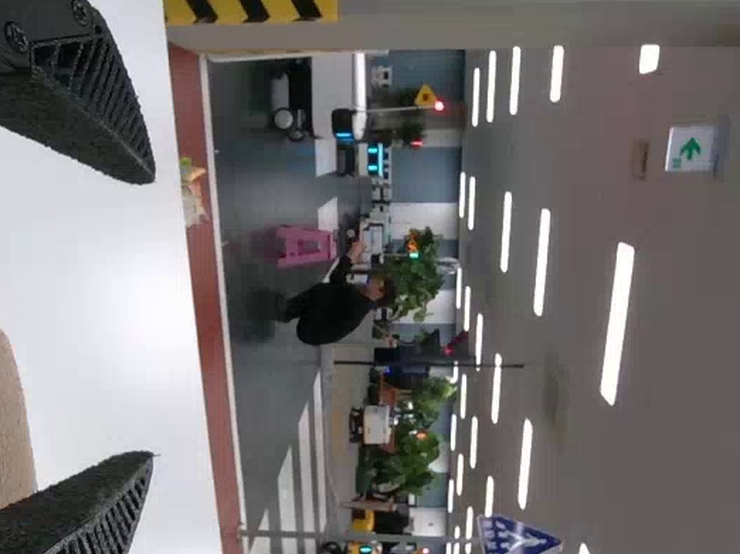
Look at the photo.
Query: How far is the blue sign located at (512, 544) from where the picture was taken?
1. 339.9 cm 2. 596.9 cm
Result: 1. 339.9 cm
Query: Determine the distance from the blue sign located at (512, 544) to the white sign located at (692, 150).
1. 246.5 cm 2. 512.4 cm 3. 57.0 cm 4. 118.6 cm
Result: 1. 246.5 cm
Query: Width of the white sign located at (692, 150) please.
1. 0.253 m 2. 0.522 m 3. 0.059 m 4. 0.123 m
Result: 1. 0.253 m
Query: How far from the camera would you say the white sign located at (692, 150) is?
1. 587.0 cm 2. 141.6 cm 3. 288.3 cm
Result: 3. 288.3 cm
